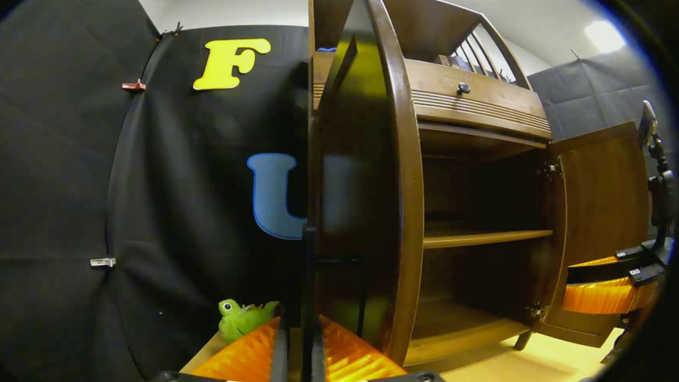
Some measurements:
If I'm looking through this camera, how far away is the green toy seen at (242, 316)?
Approximately 404mm
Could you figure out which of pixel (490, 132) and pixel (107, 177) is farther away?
Pixel (107, 177)
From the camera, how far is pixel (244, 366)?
Approximately 66mm
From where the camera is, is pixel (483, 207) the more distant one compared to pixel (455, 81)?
Yes
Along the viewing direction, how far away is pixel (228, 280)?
Approximately 710mm
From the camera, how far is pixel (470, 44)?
Approximately 694mm
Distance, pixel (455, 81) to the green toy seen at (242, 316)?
Approximately 670mm
